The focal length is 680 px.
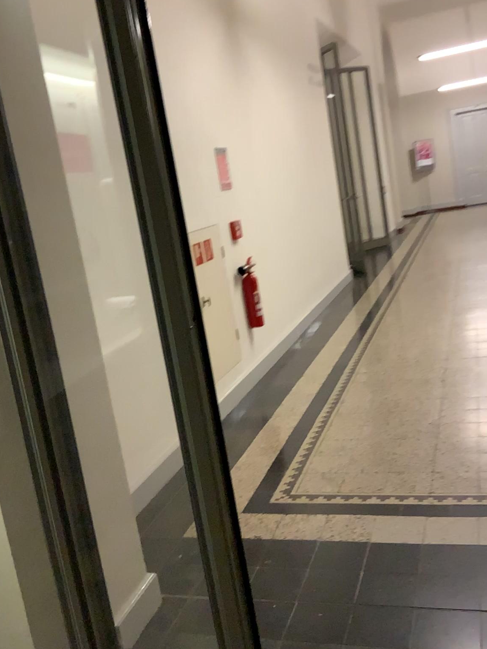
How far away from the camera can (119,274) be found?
1.66 metres

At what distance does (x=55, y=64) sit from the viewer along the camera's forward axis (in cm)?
155

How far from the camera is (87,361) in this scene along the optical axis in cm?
168

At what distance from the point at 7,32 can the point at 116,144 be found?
337mm

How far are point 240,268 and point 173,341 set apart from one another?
10.6 ft

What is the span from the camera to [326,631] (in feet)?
7.23

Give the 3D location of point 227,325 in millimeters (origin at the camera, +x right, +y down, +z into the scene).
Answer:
(-108, 8, 4715)

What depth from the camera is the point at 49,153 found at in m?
1.55

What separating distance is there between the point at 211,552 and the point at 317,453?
1812mm

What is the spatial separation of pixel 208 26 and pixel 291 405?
276 centimetres

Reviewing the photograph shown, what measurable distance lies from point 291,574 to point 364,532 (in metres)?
0.38

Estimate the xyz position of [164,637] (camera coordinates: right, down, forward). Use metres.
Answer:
(-0.24, 0.93, 2.08)

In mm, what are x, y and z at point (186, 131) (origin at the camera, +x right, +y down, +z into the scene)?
(-368, -1247, 4315)

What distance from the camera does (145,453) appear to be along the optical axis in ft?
11.1

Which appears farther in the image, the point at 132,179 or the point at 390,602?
the point at 390,602

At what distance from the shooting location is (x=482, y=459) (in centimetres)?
321

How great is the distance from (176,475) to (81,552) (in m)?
0.31

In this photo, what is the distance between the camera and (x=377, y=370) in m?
4.77

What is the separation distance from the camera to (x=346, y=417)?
4.00m
